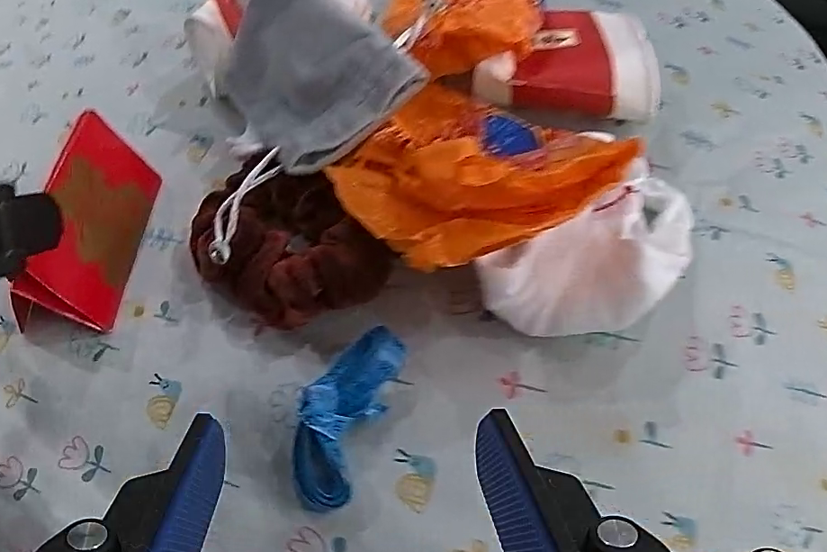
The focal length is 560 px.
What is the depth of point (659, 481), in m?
0.165
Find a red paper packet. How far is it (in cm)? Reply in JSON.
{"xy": [95, 223], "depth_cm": 22.3}
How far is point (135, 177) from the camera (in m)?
0.249
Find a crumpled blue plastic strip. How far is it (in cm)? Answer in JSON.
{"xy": [338, 412], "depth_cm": 18.0}
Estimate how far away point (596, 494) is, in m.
0.166
